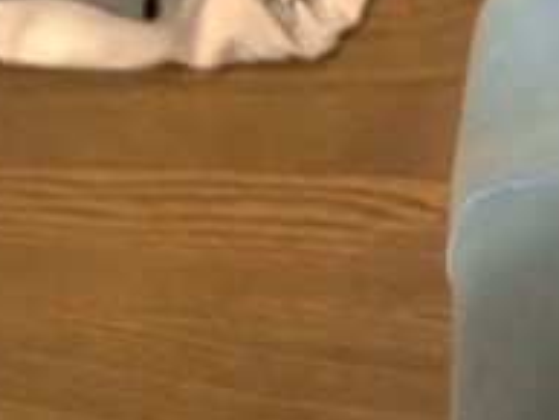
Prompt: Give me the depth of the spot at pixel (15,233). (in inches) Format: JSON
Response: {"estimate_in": 19.1}

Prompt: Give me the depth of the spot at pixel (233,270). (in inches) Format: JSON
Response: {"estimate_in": 16.8}

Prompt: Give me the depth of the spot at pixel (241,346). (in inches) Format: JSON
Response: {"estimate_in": 16.7}

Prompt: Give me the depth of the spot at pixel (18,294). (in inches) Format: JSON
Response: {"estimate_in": 19.0}

